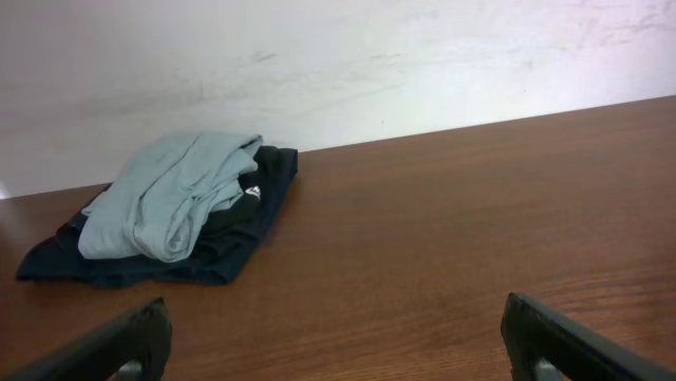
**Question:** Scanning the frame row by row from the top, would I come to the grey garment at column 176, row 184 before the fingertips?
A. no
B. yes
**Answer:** B.

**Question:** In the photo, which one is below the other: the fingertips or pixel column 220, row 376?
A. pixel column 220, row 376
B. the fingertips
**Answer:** A.

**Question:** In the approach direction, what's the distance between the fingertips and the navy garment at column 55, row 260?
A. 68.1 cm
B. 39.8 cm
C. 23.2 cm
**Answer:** C.

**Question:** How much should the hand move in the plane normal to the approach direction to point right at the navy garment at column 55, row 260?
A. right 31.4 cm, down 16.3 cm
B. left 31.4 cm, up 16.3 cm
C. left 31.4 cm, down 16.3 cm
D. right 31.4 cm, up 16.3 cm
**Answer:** C.

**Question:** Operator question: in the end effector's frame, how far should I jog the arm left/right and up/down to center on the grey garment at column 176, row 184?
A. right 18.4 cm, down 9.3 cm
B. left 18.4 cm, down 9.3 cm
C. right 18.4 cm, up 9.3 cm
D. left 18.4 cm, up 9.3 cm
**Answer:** B.

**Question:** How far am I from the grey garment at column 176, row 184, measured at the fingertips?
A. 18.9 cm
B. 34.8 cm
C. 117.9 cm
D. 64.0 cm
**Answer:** B.

